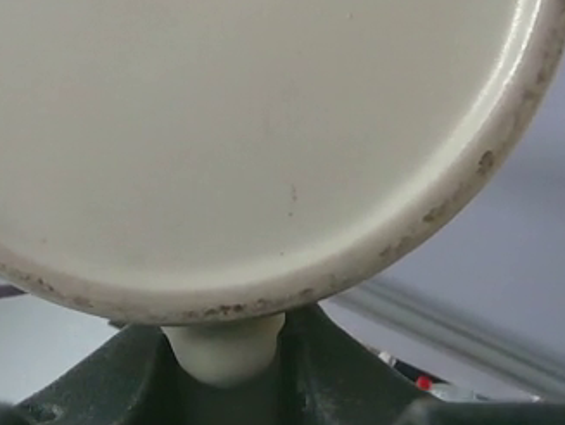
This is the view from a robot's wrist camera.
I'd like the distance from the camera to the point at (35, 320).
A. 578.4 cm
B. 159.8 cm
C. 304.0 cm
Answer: C
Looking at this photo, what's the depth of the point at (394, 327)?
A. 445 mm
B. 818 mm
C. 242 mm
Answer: B
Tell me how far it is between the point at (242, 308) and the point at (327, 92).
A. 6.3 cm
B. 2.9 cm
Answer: B
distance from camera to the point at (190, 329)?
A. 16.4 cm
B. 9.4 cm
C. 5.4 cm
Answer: B
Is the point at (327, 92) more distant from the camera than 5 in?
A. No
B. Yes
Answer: A
